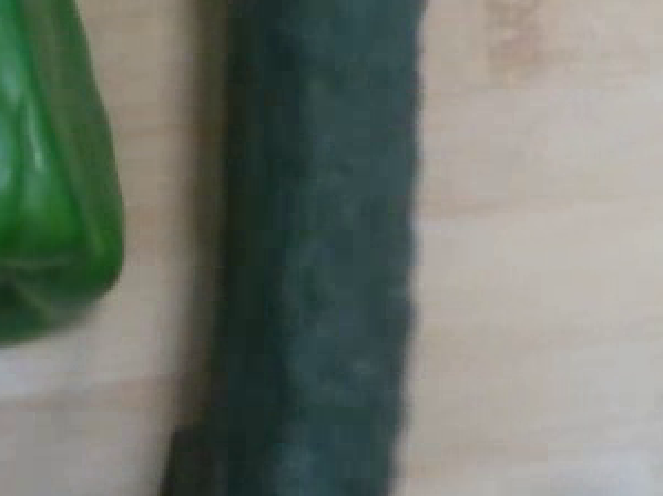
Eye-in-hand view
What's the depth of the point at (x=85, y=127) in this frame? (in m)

Close to 0.227 metres.

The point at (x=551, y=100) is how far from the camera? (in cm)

About 26.5 centimetres from the camera.

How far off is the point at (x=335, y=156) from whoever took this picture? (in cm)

That's 22.8 centimetres.

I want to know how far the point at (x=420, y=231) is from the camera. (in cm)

The depth is 25.6 centimetres.

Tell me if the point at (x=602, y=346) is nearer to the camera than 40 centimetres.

Yes.

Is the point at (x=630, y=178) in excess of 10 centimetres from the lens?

Yes.

